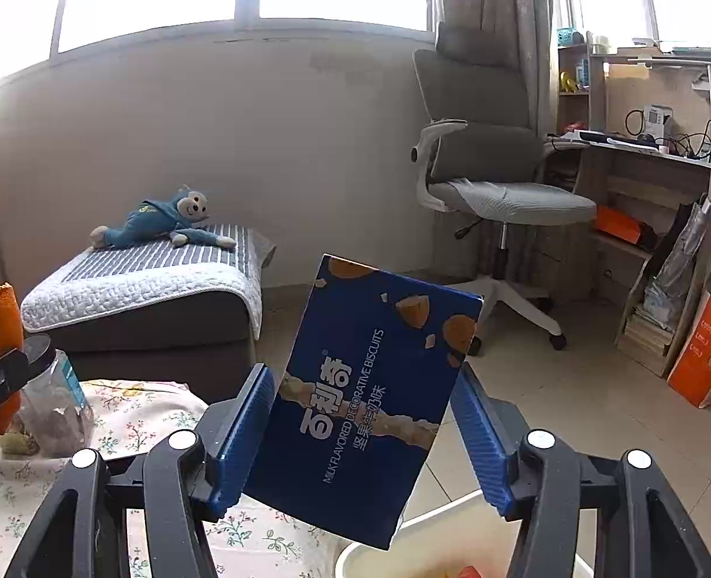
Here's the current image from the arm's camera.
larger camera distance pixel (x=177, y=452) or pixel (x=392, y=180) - pixel (x=392, y=180)
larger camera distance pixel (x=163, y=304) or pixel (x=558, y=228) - pixel (x=558, y=228)
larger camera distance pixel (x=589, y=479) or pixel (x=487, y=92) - pixel (x=487, y=92)
